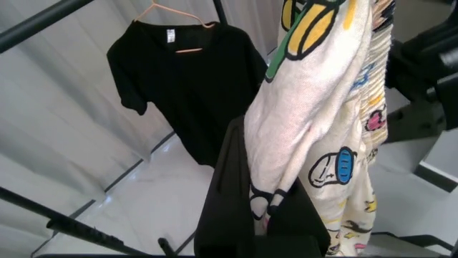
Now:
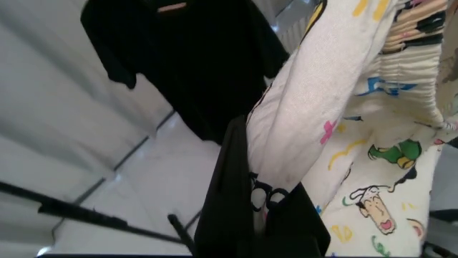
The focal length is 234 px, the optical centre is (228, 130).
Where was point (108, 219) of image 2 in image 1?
[107, 238]
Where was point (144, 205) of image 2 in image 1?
[134, 228]
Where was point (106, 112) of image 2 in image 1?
[105, 134]
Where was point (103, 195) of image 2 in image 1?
[91, 217]
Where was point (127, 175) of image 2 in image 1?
[117, 198]
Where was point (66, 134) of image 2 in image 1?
[63, 154]
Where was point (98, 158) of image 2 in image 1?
[90, 179]
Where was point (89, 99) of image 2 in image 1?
[90, 121]
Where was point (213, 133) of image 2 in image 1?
[210, 157]
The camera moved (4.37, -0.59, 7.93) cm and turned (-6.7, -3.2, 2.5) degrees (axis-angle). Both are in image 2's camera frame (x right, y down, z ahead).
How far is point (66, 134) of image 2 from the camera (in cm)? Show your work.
In image 1: (63, 154)
Lens distortion: small
Without the rotation = (63, 154) rotated by (6.7, 3.2, -2.5) degrees = (83, 133)
Disparity in x = 83 - 66 = 17 px
Pixels from centre = 83 - 228 = -145 px
Depth = (focal length * move right - pixels from centre * move ahead) / disparity = (234 * 4.37 - (-145) * 7.93) / 17 = (1022.58 - (-1149.85)) / 17 = 2172.43 / 17 = 127.8 cm
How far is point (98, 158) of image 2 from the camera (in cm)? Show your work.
In image 1: (90, 179)
Lens distortion: small
Without the rotation = (90, 179) rotated by (6.7, 3.2, -2.5) degrees = (111, 155)
Disparity in x = 111 - 98 = 13 px
Pixels from centre = 111 - 228 = -117 px
Depth = (focal length * move right - pixels from centre * move ahead) / disparity = (234 * 4.37 - (-117) * 7.93) / 13 = (1022.58 - (-927.81)) / 13 = 1950.39 / 13 = 150.0 cm
